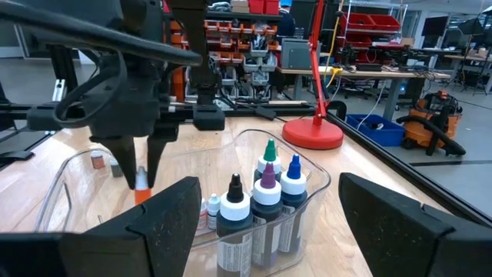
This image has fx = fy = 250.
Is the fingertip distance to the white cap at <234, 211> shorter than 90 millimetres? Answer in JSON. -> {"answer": false}
